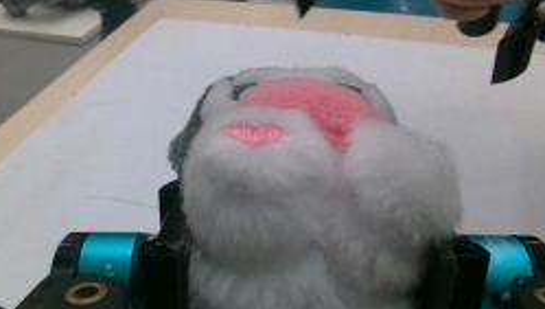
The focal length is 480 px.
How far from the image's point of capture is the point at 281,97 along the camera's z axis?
0.10 m

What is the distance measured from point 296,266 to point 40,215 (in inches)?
13.70

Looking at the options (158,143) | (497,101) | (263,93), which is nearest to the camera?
(263,93)

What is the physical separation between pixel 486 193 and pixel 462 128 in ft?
0.28

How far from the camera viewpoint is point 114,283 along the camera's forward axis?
0.07m

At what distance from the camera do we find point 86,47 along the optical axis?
6.710 feet

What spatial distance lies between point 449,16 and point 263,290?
246 mm

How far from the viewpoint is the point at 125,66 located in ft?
1.79

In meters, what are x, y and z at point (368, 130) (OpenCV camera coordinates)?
(0.017, -0.004, 0.087)

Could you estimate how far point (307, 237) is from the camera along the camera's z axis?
0.07m

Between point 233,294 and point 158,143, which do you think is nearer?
point 233,294

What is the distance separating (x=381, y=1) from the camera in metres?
1.70

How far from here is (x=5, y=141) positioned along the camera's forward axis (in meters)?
0.47

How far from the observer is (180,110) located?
0.47 meters

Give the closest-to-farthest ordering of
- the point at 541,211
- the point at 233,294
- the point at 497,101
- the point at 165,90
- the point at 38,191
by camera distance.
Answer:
the point at 233,294, the point at 541,211, the point at 38,191, the point at 497,101, the point at 165,90

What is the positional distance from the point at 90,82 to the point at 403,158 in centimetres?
50.4

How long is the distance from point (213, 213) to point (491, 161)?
1.226 ft

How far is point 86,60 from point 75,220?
30.5cm

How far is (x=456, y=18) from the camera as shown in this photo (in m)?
0.28

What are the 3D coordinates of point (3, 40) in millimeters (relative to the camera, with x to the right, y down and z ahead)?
(-1228, -519, 2130)

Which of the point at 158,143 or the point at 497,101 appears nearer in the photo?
the point at 158,143

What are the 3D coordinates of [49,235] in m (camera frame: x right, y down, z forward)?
(-0.170, 0.061, 0.349)

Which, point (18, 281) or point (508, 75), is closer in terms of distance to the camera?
point (508, 75)
